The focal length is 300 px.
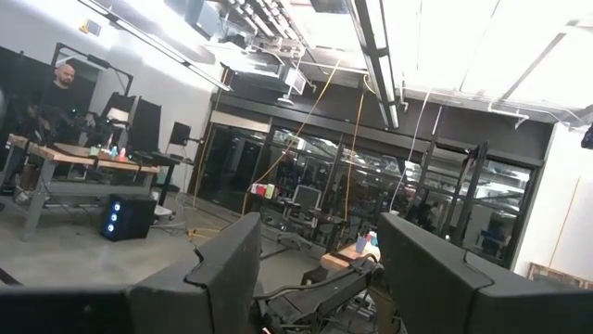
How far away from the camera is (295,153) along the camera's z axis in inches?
205.58

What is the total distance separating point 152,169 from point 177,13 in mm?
1825

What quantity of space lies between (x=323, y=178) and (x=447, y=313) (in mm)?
4987

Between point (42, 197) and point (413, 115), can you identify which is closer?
point (42, 197)

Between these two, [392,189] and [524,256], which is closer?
[524,256]

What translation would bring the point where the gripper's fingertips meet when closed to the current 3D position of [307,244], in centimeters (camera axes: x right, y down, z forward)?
(13.8, 124.1, 497.8)

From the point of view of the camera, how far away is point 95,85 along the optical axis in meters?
3.619

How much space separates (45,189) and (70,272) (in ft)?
2.976

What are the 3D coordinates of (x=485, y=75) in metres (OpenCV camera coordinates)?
(2.280, -1.145, 3.614)

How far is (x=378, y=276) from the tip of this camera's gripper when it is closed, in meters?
0.504

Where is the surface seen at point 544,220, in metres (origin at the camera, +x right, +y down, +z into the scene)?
(3.110, 0.637, 3.751)

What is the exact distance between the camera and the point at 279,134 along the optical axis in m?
5.343

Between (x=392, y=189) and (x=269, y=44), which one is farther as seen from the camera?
(x=392, y=189)

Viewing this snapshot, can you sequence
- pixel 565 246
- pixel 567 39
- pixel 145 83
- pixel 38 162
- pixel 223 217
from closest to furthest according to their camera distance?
pixel 567 39 → pixel 38 162 → pixel 565 246 → pixel 145 83 → pixel 223 217

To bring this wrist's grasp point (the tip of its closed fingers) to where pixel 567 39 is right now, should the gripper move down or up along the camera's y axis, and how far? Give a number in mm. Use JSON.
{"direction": "up", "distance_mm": 1189}

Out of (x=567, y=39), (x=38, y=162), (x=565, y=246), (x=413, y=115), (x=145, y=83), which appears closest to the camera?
(x=567, y=39)

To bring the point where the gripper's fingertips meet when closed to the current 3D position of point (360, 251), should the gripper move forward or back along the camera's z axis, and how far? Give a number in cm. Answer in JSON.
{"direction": "forward", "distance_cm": 235.5}

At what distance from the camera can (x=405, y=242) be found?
0.284ft

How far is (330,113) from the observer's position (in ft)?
17.002

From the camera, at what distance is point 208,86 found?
527.8 centimetres

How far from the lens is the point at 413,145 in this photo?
4.740 m

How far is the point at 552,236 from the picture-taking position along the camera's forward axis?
368.0 cm

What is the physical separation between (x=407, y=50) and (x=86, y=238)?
13.534 ft

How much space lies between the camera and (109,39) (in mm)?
3837

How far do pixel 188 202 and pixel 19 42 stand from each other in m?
3.218

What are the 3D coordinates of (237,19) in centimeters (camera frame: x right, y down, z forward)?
(-75.0, -186.1, 368.6)

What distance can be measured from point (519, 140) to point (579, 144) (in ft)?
2.068
